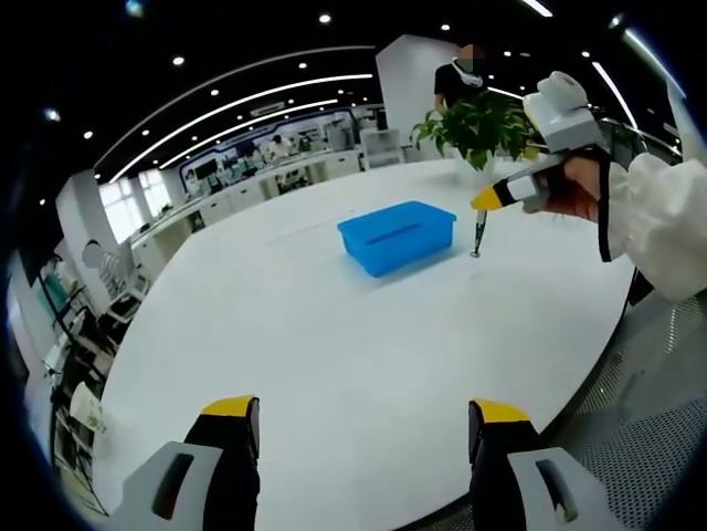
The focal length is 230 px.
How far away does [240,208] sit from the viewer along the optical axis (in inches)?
89.71

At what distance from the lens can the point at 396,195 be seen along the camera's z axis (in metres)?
0.652

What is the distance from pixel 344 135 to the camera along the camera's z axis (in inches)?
110.16

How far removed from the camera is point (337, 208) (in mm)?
632

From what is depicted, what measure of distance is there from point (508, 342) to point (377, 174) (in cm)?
93.9

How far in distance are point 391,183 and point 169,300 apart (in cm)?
78.5

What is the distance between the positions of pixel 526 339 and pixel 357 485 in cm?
21.6

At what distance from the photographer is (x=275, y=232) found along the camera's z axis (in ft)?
1.881

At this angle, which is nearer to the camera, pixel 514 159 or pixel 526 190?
pixel 526 190

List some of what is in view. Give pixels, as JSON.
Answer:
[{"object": "container", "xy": [398, 235]}]

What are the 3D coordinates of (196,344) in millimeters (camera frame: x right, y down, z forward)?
(-264, 88, 283)

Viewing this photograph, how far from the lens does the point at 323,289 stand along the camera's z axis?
33.7 cm

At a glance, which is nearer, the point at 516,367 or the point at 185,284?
the point at 516,367

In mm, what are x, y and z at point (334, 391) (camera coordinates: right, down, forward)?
(-32, 99, 206)

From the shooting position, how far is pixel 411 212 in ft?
1.429

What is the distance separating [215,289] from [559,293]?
0.591 metres

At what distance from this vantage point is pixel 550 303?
0.233 metres

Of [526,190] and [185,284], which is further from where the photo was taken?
[185,284]
